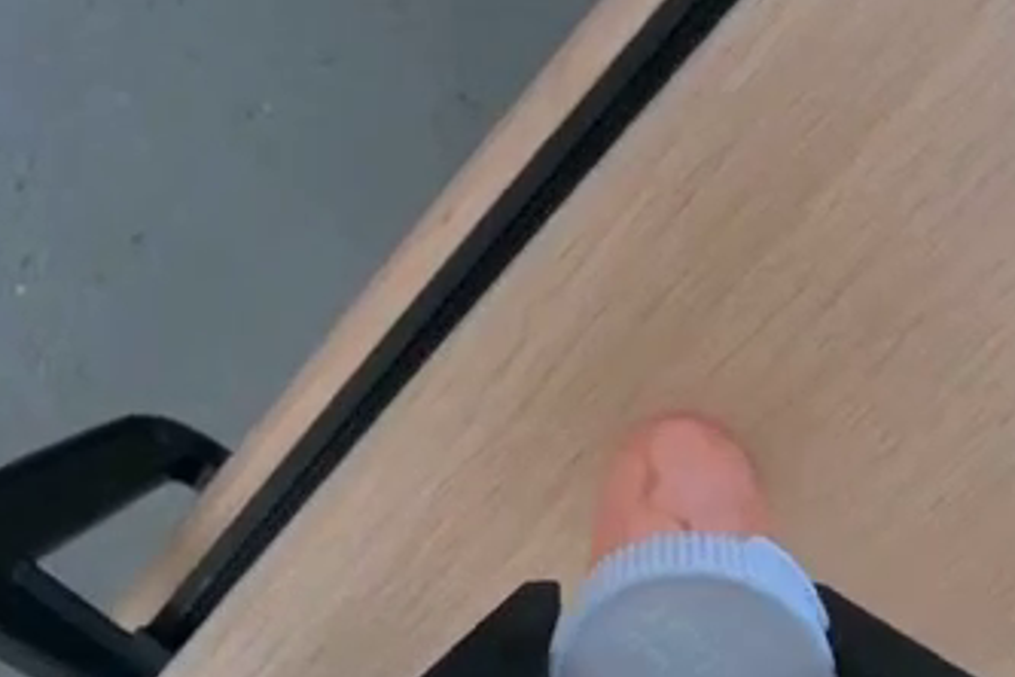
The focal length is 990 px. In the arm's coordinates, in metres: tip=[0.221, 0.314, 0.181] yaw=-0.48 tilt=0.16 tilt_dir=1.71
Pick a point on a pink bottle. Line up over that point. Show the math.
Pink bottle: at (687, 663)
Going straight down, the gripper lands at: (696, 626)
Error right in the image ≈ -0.001 m
Error up in the image ≈ 0.008 m, after correcting for the viewing angle (in raw pixels, the point is below the landing spot)
Image right, in the arm's axes = (cos(yaw), sin(yaw)) = (cos(-0.48), sin(-0.48)) = (0.887, -0.462)
Image up, in the arm's axes = (-sin(yaw), cos(yaw)) = (0.462, 0.887)
Move = error right * image right + error up * image up = -0.001 * (0.887, -0.462) + 0.008 * (0.462, 0.887) = (0.003, 0.008) m
Target = tip + move = (0.221, 0.314) + (0.003, 0.008) = (0.224, 0.322) m
Length of the move = sqrt(0.003^2 + 0.008^2) = 0.009 m
Lined up to begin with (within 0.02 m)? 0.009 < 0.02, so yes
